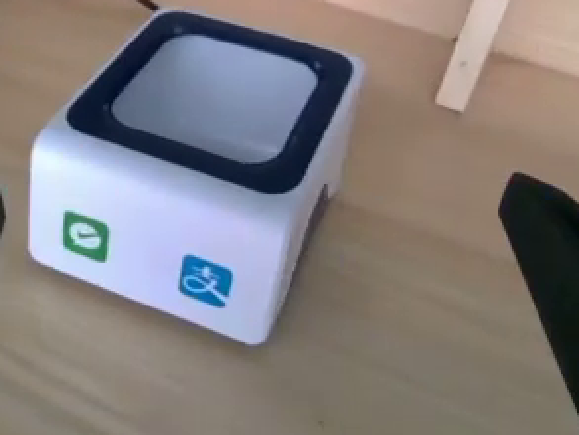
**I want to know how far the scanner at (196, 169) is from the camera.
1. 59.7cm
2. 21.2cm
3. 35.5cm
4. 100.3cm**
2.

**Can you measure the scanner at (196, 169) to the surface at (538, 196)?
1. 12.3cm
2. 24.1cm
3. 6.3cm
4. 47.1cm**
1.

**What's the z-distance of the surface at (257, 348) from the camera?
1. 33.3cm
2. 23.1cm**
2.

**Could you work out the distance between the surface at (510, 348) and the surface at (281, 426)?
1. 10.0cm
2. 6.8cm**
1.

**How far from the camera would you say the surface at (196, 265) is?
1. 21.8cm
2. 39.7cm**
1.

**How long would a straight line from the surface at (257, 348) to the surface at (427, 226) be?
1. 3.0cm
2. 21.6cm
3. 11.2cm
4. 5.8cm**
3.

